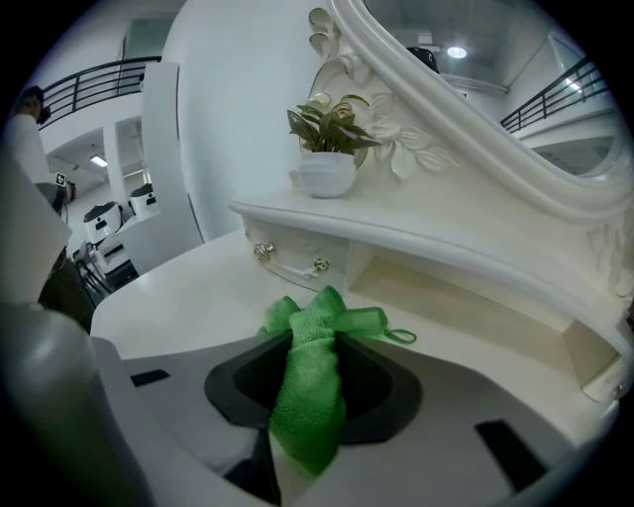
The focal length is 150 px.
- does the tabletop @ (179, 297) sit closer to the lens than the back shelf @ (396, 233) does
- no
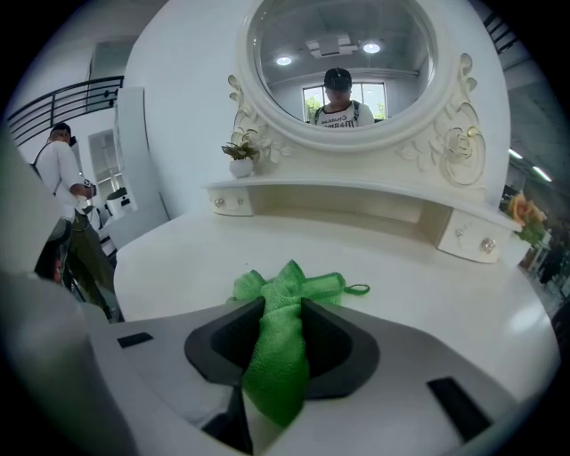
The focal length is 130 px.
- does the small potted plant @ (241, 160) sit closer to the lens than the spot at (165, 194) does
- yes
